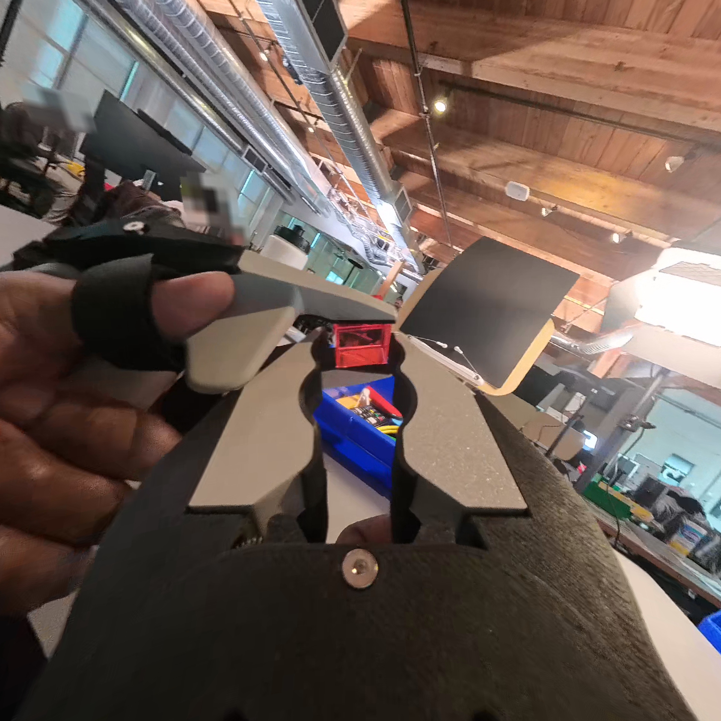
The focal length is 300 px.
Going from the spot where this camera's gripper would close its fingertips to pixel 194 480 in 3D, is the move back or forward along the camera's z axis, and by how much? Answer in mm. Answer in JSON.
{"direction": "back", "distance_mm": 85}

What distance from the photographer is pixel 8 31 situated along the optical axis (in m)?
2.003

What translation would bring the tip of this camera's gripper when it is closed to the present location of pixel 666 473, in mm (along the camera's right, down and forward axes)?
(4543, 1690, 4339)

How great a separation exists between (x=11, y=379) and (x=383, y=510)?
10.83 inches

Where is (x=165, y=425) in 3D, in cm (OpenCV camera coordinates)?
(-6.9, 2.3, 10.7)

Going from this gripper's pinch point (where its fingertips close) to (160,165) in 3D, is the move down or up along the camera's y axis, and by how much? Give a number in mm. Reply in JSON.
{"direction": "up", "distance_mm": 2834}

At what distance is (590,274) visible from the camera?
4.359m

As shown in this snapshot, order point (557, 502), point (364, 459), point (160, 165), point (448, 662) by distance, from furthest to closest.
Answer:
point (160, 165)
point (364, 459)
point (557, 502)
point (448, 662)

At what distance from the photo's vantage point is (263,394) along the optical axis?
0.093 m

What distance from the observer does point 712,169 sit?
7.998 feet

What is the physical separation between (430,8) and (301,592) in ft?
12.413

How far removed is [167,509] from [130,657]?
0.025 metres

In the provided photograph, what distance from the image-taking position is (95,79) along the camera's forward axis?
439.8 cm

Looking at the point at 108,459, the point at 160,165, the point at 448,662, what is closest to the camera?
the point at 448,662

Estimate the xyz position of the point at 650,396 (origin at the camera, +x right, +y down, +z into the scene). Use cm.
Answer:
(64.2, 8.0, 66.9)

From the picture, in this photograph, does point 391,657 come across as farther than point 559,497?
No

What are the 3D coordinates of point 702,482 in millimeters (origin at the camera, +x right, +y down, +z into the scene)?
(4916, 1754, 4354)

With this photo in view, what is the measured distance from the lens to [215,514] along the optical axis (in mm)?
62

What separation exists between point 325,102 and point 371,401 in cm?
350.8

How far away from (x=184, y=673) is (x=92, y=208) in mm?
3707

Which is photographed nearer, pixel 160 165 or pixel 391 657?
pixel 391 657

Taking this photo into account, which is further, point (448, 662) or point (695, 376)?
point (695, 376)

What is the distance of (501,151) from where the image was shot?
10.981ft

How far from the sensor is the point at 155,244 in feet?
0.359

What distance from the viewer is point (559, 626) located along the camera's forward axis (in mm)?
45

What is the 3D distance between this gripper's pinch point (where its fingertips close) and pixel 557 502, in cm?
10.8

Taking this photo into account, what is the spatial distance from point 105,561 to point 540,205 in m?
5.059
